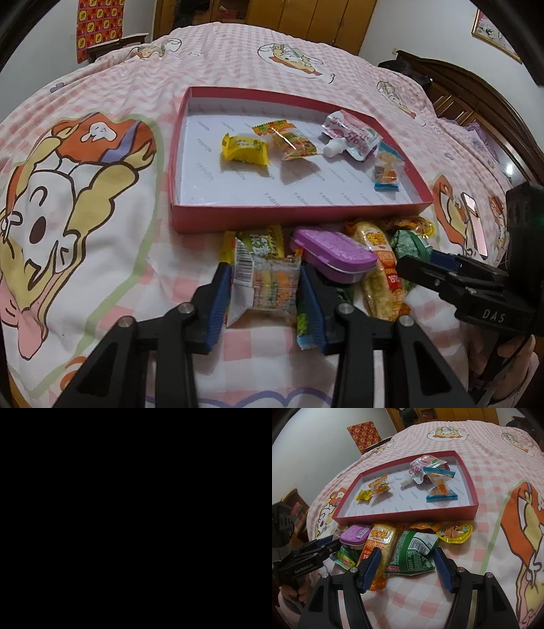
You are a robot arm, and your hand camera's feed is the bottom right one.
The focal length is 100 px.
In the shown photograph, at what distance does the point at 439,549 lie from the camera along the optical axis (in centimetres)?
10.4

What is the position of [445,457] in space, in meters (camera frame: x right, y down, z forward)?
(0.087, -0.152, 0.202)

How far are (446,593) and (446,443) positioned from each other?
522 millimetres

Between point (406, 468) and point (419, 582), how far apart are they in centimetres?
25.4

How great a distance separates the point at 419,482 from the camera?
7.13 inches

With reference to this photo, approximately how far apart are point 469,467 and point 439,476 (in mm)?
121

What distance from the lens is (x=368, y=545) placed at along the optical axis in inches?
5.03

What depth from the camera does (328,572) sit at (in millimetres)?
136

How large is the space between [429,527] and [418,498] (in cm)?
7.2

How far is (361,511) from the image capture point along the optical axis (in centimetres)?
21.5

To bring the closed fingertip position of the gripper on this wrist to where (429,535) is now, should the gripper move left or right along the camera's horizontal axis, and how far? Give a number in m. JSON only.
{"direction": "right", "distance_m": 0.023}

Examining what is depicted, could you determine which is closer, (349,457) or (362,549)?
(362,549)

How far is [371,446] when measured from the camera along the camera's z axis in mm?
1661

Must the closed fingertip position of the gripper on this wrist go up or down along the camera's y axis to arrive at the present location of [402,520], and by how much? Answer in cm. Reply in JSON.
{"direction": "up", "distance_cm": 3.9}

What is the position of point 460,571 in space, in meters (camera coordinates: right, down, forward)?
(0.042, 0.039, 0.070)

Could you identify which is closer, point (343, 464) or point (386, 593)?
point (386, 593)

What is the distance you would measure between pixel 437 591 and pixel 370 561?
74 millimetres

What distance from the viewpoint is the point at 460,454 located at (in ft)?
0.78

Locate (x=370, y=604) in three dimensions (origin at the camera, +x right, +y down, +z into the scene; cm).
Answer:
(-4.7, 10.1, 9.3)

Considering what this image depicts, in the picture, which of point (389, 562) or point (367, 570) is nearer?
point (367, 570)

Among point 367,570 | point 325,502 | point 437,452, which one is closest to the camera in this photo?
point 367,570

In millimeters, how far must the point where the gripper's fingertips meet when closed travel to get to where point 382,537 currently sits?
38

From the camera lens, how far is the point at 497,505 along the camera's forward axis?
0.12m

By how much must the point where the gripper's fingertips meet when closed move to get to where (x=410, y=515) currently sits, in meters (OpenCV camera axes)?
(0.001, -0.045, 0.003)

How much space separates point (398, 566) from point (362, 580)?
47mm

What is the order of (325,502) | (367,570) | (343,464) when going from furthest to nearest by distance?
(343,464) > (325,502) > (367,570)

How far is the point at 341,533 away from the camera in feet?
0.55
